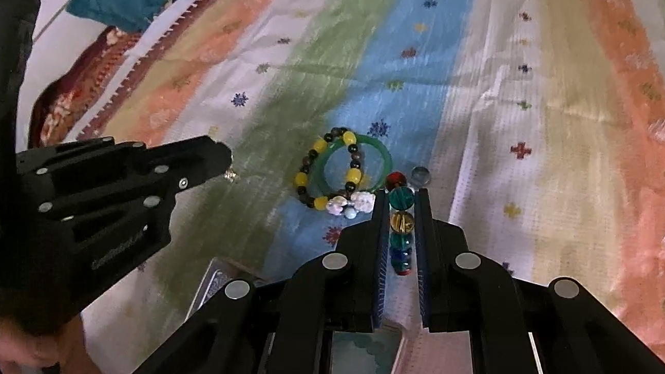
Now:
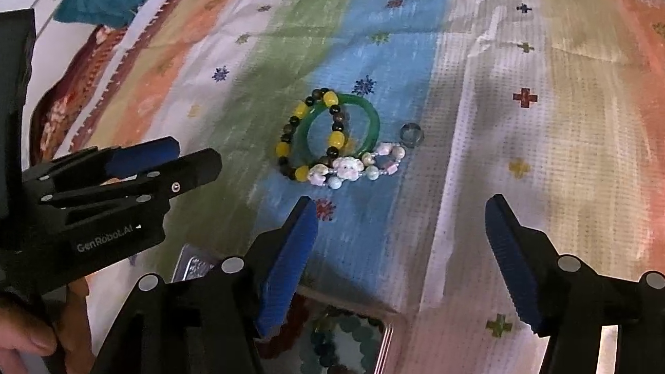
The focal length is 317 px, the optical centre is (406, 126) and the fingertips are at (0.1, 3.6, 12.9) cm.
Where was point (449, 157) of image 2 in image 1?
[453, 199]
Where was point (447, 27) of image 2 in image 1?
[455, 81]
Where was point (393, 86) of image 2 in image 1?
[405, 131]
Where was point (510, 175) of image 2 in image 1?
[504, 216]
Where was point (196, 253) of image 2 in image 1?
[221, 266]
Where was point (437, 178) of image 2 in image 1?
[442, 216]
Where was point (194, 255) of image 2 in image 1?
[219, 267]
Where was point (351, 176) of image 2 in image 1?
[366, 209]
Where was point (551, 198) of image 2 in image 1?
[538, 237]
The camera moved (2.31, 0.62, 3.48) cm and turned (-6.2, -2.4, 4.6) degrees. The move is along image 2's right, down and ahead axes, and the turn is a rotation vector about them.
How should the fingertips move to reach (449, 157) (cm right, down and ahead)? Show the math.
Match in image 1: (453, 199)
Lens distortion: too large to triangulate
Depth by eye ≈ 23.4 cm
Right of the camera = (x − centre x) × depth / focal length = (449 − 406) × 23.4 / 317 = 3.2 cm
Down from the camera = (y − centre y) × depth / focal length = (157 − 126) × 23.4 / 317 = 2.3 cm
Offset = (right, down, depth) − fingertips = (3.2, 2.3, 23.4) − (0.1, 3.6, 12.9) = (3.1, -1.3, 10.5) cm
Would closing now pinch that exact spot? no
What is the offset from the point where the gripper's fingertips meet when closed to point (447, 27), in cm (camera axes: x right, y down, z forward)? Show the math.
Match in image 1: (455, 81)
Lens distortion: small
With the camera's turn undone = (455, 81) rotated by (6.2, 2.4, -4.6) degrees = (465, 40)
Shift in x = 465 − 447 = 18 px
Pixels from centre = 465 − 406 = 59 px
Depth = (focal length × move right − pixels from centre × move ahead) / shift = (317 × 2.31 − 59 × 3.48) / 18 = (732.27 − 205.32) / 18 = 526.95 / 18 = 29.3 cm
Right of the camera ≈ 3.9 cm
Down from the camera ≈ -9.5 cm
Offset = (right, down, depth) − fingertips = (3.9, -9.5, 29.3) − (0.1, 3.6, 12.9) = (3.8, -13.1, 16.4) cm
Would closing now pinch that exact spot? no
